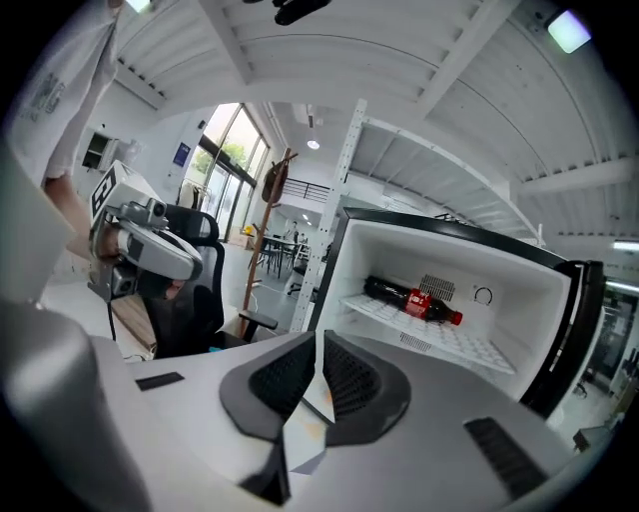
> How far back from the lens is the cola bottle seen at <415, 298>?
11.4 inches.
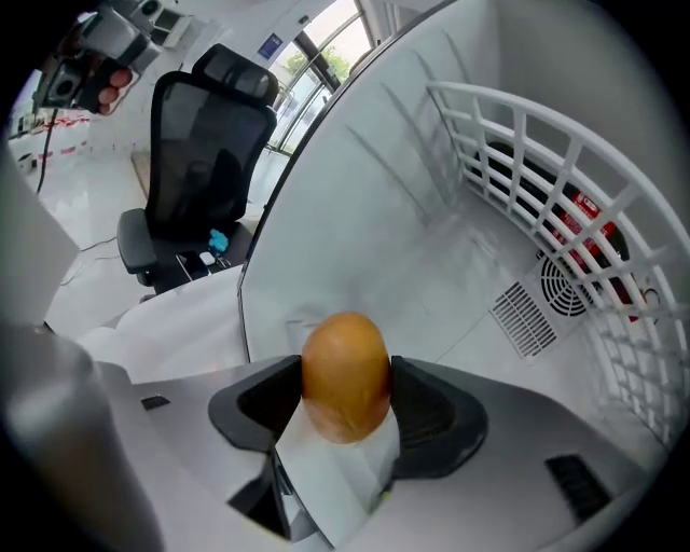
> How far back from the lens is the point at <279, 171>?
127.7 inches.
